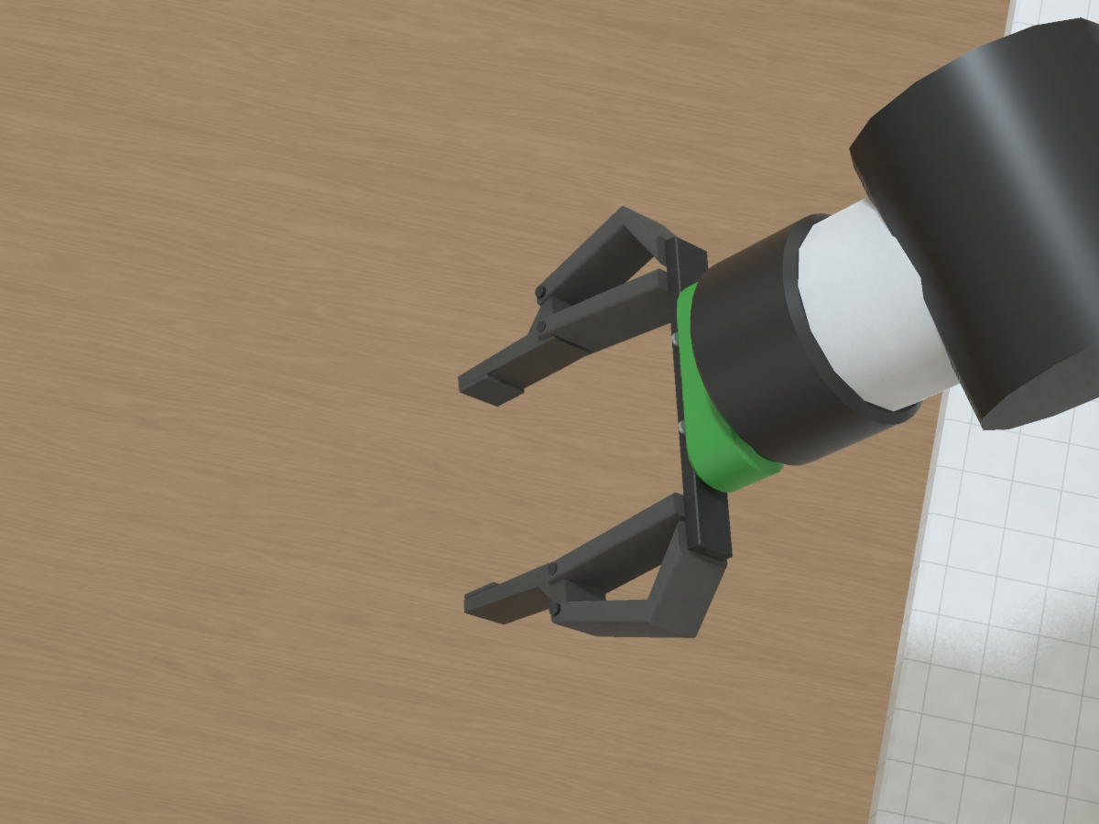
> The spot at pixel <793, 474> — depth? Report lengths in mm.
The depth of the spot at pixel <793, 474> is 1756 mm.
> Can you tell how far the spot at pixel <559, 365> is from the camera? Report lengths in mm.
Measured from the camera, the spot at pixel <559, 365> is 840 mm away.
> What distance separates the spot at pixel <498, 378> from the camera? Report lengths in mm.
The spot at pixel <498, 378> appears at a camera distance of 848 mm.
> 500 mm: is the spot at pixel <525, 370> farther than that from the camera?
yes
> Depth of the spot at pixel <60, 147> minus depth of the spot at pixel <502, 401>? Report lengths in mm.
The depth gap between the spot at pixel <502, 401> and the farther spot at pixel <60, 147> is 976 mm.
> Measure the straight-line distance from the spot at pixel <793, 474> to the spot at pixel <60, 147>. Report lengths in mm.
Going straight from the spot at pixel <793, 474> to the spot at pixel <60, 147> covers 659 mm.
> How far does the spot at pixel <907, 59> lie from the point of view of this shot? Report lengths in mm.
The distance between the lens and the spot at pixel <907, 59> is 1855 mm.
